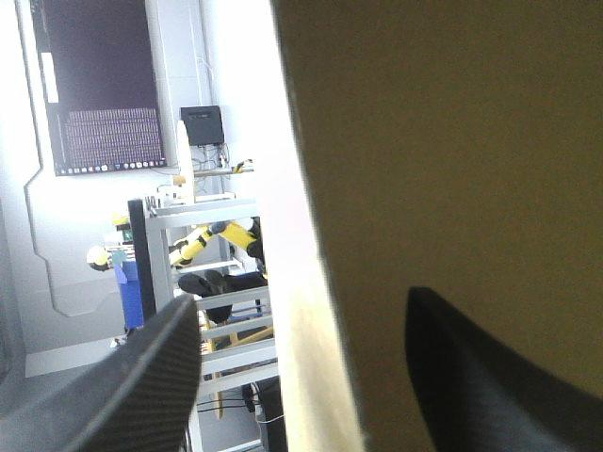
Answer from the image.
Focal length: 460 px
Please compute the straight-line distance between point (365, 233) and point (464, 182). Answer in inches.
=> Close to 1.6 in.
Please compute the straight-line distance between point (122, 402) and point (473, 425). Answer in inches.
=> Close to 2.3 in.
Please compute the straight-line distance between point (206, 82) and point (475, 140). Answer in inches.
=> Close to 171.8 in.
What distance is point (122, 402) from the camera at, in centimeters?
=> Its depth is about 7.3 cm.
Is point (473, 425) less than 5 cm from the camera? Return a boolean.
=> false
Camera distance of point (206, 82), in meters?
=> Point (206, 82) sits about 4.290 m away.
